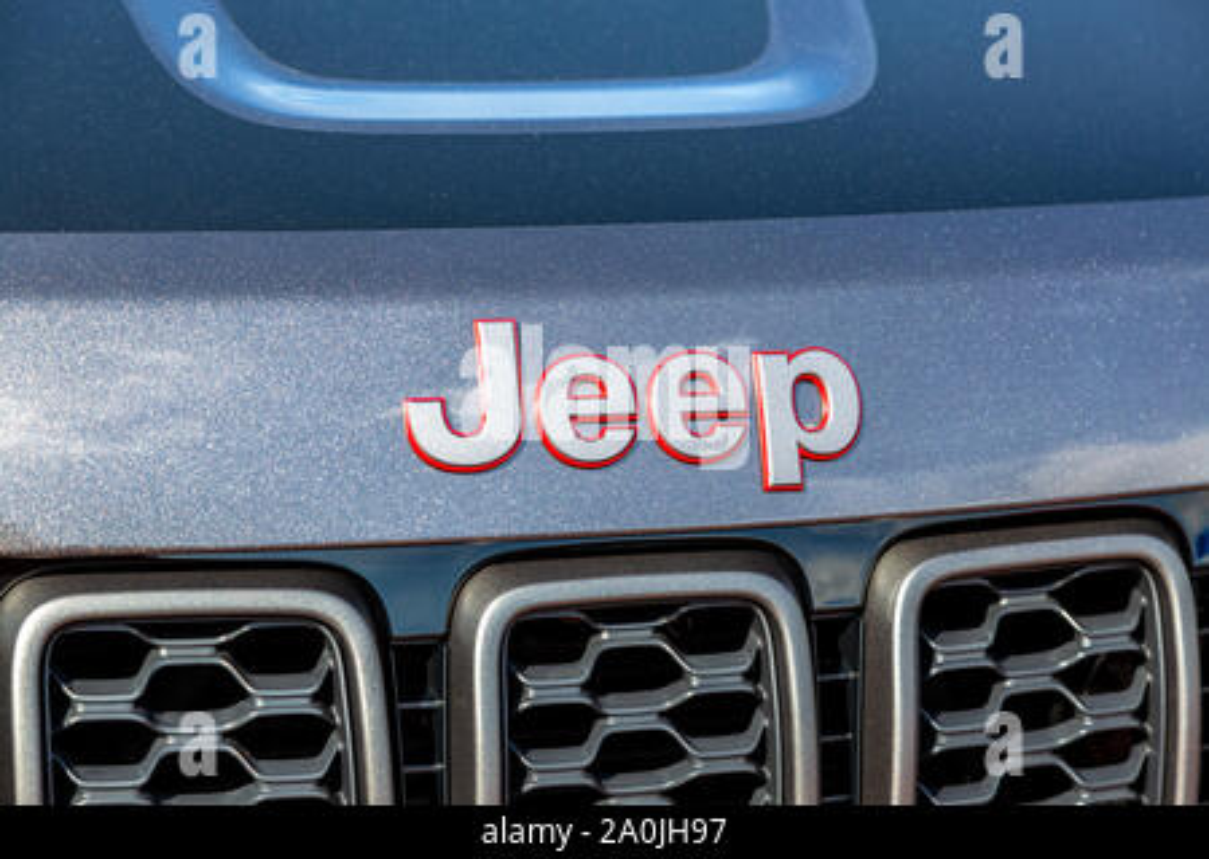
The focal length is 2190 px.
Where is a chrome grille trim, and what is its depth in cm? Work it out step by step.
Location: (616, 589)
Endpoints: (452, 659), (807, 637)
Span in the image = √((807 − 452)² + (659 − 637)²) = 356 px
Physical span ≈ 11.5 cm
Depth = focal length × physical span / span in the image = 2190 × 11.5 / 356 = 70.7 cm
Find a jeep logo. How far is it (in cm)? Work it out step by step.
Location: (667, 406)
Endpoints: (404, 412), (855, 406)
Span in the image = √((855 − 404)² + (412 − 406)²) = 451 px
Physical span ≈ 14.5 cm
Depth = focal length × physical span / span in the image = 2190 × 14.5 / 451 = 70.4 cm
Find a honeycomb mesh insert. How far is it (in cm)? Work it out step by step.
Location: (197, 715)
Endpoints: (47, 710), (347, 718)
Span in the image = √((347 − 47)² + (718 − 710)²) = 300 px
Physical span ≈ 9.6 cm
Depth = focal length × physical span / span in the image = 2190 × 9.6 / 300 = 70.1 cm
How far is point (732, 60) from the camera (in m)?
0.785
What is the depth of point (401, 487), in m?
0.693
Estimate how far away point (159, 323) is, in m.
0.686
